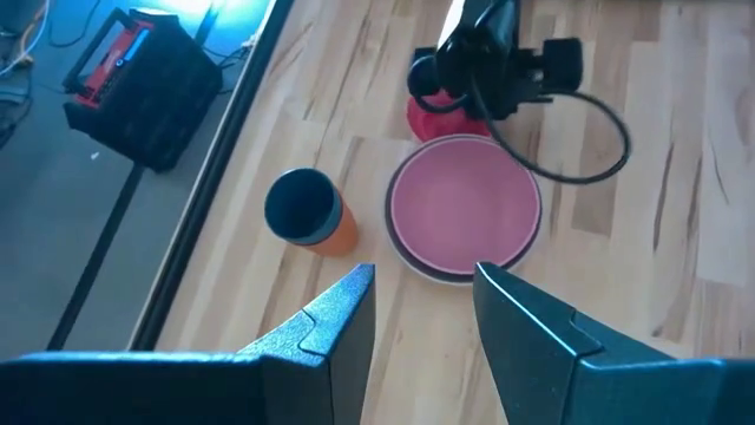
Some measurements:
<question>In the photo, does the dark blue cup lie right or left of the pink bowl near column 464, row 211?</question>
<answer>left</answer>
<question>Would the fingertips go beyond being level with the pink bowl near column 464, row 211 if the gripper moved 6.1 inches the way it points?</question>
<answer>no</answer>
